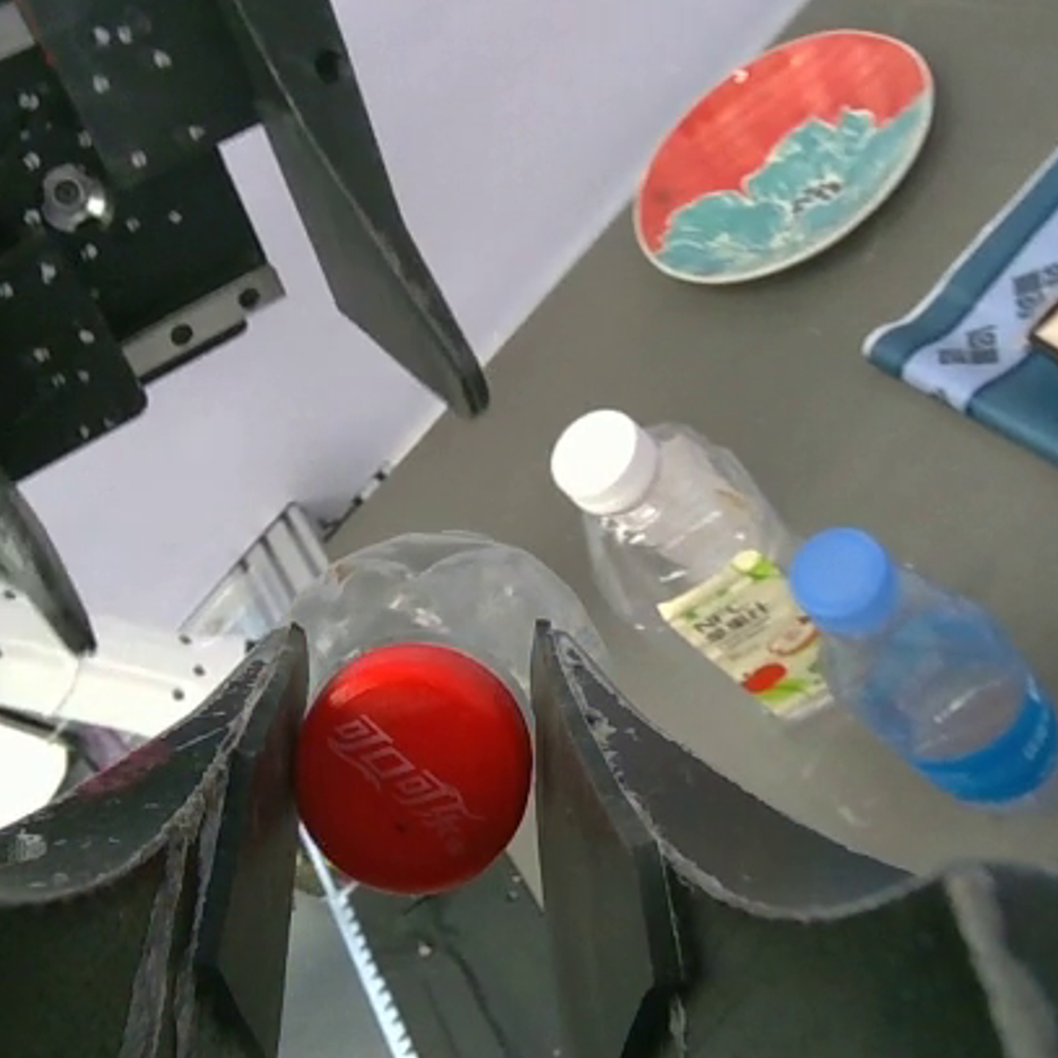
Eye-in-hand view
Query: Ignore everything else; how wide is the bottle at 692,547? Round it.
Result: About 3 inches
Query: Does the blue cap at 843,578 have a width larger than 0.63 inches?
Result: Yes
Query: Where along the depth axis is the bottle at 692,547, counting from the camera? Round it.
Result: About 17 inches
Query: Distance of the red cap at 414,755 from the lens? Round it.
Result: About 5 inches
